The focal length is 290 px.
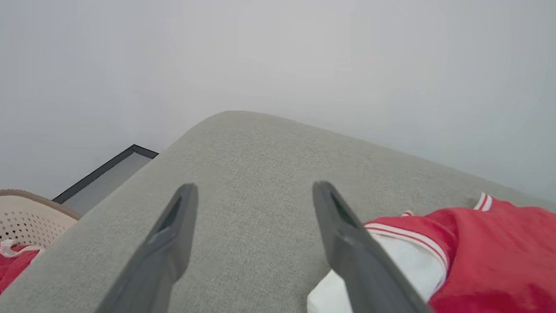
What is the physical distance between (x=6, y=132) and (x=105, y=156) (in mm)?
265

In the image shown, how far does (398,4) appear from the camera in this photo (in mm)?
474

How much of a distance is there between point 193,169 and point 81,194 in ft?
1.814

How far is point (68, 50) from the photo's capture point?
0.560m

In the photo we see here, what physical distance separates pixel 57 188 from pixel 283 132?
59.4cm

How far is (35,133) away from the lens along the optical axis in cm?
56.2

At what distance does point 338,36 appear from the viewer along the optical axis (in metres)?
0.525

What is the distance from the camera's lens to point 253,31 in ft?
1.834

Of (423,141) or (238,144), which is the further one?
(423,141)

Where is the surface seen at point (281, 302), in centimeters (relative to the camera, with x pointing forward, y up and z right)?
(23.4, -11.6, 0.2)

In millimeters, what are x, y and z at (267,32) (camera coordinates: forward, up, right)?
(552, 241, -20)

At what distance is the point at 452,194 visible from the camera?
37.7 centimetres

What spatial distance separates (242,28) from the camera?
561 millimetres

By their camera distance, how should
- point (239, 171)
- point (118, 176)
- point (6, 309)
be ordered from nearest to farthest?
1. point (6, 309)
2. point (239, 171)
3. point (118, 176)

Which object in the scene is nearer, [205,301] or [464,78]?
[205,301]

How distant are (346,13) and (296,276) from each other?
442 millimetres

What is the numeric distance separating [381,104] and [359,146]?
16.7 cm

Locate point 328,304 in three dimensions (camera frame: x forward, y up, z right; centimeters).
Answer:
(22.2, -11.1, 3.7)

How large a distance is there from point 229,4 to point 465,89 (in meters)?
0.459

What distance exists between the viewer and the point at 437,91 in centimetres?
53.1

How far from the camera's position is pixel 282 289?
0.242 meters

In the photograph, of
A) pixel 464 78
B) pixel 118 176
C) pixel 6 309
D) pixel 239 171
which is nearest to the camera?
pixel 6 309
